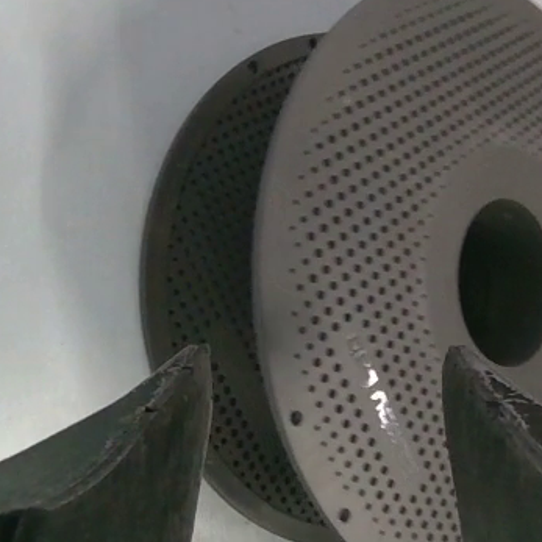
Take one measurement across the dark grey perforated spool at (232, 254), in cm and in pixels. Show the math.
Real size ≈ 14.5 cm
Edge pixels: (224, 76), (246, 515)
Size in the image = √((246 - 224)² + (515 - 76)²) = 440 px
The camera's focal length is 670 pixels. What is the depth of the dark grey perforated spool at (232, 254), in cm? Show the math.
Depth = focal length · real size / size in the image = 670 · 14.5 / 440 = 22.1 cm
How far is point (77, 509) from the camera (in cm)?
6.7
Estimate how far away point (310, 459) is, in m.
0.161
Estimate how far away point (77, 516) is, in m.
0.067
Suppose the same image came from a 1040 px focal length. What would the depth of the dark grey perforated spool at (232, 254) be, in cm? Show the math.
Depth = focal length · real size / size in the image = 1040 · 14.5 / 440 = 34.3 cm
